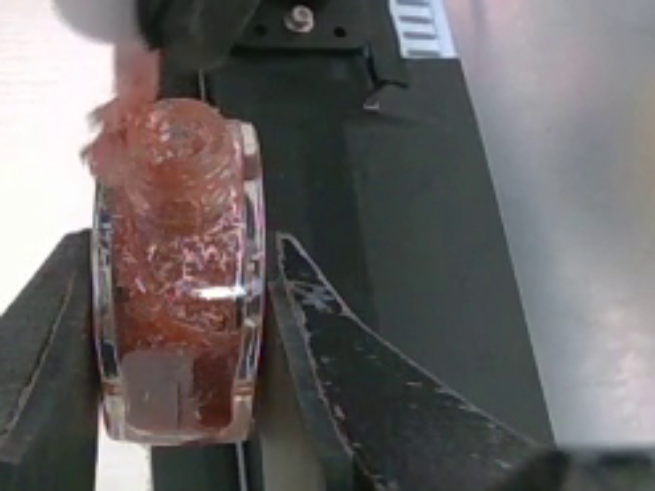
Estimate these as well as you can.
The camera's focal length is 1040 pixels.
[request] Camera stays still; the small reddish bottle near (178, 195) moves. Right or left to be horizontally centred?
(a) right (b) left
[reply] (a) right
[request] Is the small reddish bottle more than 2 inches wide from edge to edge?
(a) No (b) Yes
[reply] (a) No
